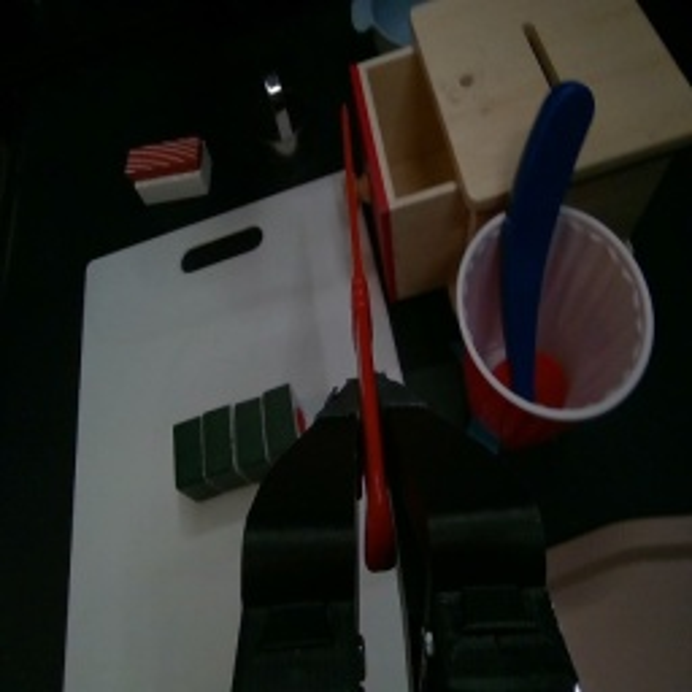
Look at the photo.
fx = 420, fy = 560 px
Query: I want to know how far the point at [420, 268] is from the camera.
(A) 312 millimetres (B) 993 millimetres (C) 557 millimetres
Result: (A) 312 millimetres
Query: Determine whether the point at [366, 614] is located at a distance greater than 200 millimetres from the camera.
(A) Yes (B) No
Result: (A) Yes
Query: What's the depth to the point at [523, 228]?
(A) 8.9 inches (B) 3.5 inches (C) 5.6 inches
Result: (A) 8.9 inches
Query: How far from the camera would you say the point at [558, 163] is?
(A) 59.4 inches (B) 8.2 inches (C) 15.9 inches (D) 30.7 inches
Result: (B) 8.2 inches
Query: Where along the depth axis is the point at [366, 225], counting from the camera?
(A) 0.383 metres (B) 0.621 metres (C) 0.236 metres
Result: (A) 0.383 metres
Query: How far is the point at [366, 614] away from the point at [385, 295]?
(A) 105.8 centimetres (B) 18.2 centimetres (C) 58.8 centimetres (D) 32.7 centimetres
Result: (B) 18.2 centimetres
